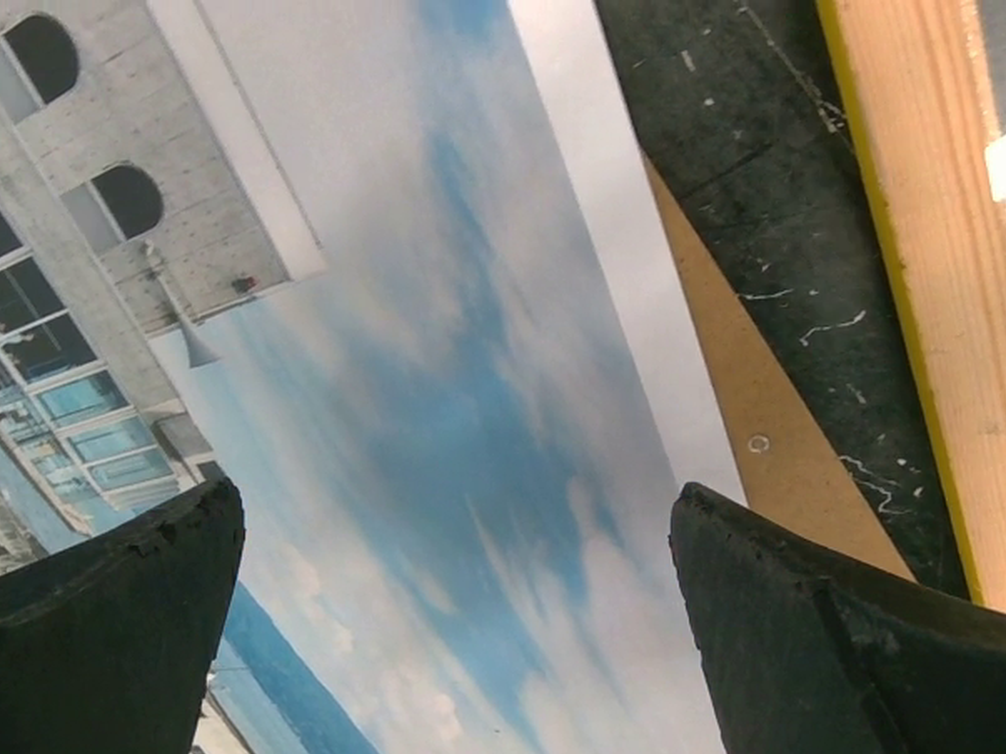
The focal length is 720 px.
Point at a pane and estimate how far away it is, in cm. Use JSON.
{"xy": [9, 299], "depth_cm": 20.7}
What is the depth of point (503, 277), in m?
0.160
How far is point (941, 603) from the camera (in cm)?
8.4
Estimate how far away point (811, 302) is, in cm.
14.7
